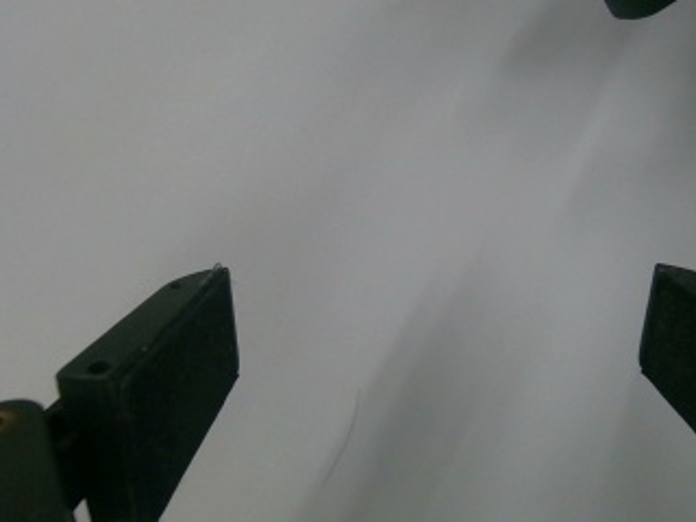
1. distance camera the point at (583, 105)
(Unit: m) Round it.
It's about 0.19 metres away.
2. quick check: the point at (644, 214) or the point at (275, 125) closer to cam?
Pretty sure it's the point at (644, 214).
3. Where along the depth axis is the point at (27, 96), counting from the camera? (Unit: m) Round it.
Looks like 0.27 metres.
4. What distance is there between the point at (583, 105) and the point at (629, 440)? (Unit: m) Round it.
~0.13 metres
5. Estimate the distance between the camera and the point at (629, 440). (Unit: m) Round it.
Roughly 0.13 metres.
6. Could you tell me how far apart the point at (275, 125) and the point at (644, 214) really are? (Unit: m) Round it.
It's about 0.16 metres.
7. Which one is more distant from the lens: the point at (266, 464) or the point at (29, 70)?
The point at (29, 70) is deeper.
